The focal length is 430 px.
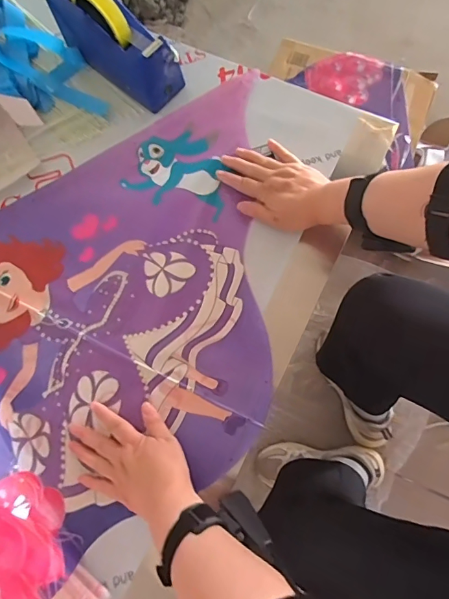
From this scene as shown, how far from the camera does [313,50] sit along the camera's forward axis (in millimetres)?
1022

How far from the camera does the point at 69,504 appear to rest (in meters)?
0.519

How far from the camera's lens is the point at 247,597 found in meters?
0.313

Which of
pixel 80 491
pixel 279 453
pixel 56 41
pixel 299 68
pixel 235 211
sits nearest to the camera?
pixel 80 491

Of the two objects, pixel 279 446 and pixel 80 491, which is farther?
pixel 279 446

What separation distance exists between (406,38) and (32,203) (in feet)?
3.731

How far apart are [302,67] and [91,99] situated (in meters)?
0.587

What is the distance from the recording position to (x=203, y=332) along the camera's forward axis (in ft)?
1.835

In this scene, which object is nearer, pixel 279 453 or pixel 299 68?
pixel 279 453

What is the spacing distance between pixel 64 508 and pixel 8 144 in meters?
0.503

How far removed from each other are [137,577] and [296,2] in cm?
138.8

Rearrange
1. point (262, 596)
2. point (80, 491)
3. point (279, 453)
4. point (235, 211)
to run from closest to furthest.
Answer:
point (262, 596) < point (80, 491) < point (235, 211) < point (279, 453)

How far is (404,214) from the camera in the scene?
413mm

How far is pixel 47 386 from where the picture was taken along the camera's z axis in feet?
1.824

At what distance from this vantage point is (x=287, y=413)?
3.120ft

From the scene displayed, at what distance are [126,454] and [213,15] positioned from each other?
1237mm

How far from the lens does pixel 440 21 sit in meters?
1.148

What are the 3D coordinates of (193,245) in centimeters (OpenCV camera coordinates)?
(-4.2, -7.4, 59.0)

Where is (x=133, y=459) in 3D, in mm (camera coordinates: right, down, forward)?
(-103, 181, 496)

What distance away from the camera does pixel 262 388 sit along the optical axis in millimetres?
536

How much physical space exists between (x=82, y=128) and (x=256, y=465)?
72.2 centimetres

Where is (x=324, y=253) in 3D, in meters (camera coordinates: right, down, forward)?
(0.147, -0.068, 0.626)
